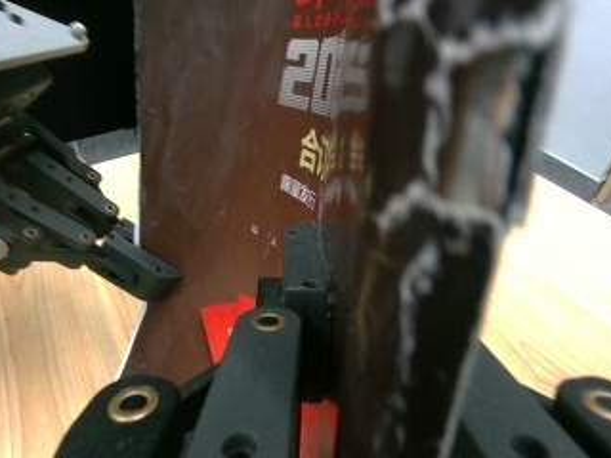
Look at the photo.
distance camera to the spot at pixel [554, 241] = 14.1 inches
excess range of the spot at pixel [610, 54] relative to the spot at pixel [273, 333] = 44.5 inches
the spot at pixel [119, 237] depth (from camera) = 7.8 inches
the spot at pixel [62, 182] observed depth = 7.7 inches
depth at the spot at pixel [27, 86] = 6.4 inches
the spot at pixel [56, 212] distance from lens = 7.2 inches
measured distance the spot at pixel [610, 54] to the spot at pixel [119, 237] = 57.9 inches
